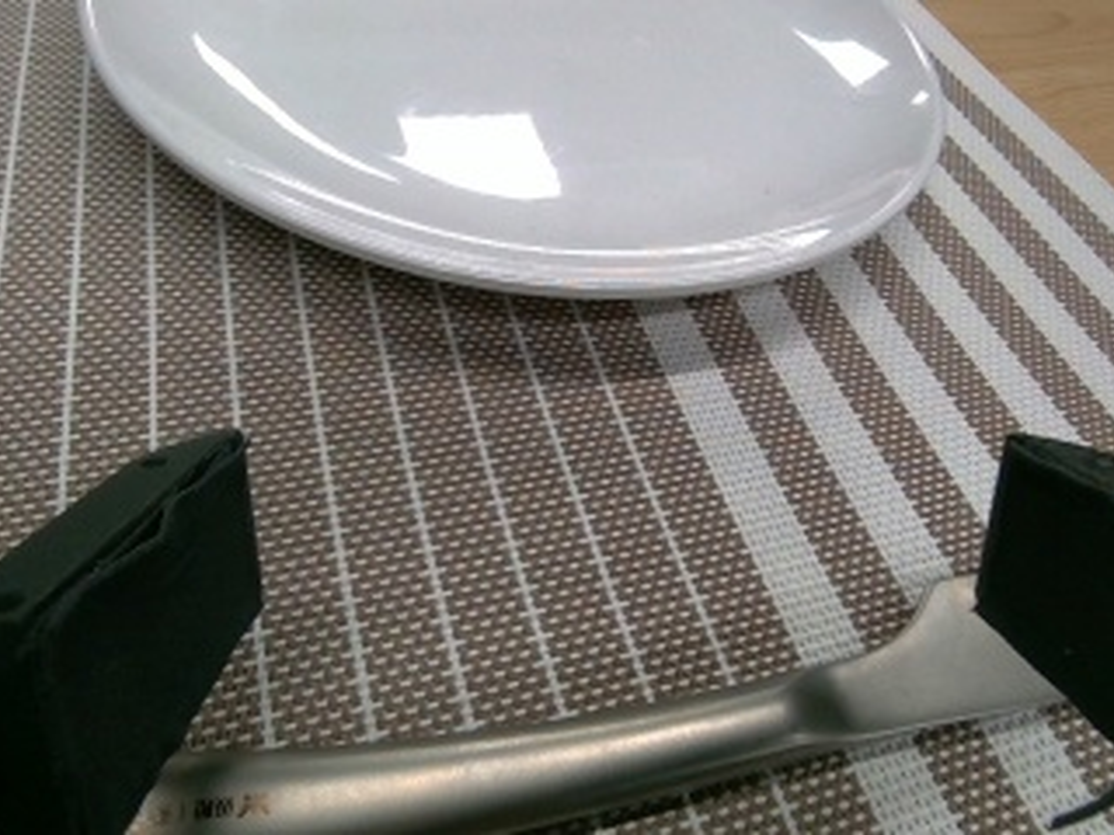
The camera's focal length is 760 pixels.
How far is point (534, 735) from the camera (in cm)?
10.0
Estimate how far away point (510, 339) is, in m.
0.143
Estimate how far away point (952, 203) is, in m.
0.190
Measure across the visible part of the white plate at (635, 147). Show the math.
True size ~ 15.8 cm
Edges: (165, 149), (938, 149)
Apparent size = 938 - 165 = 773 px
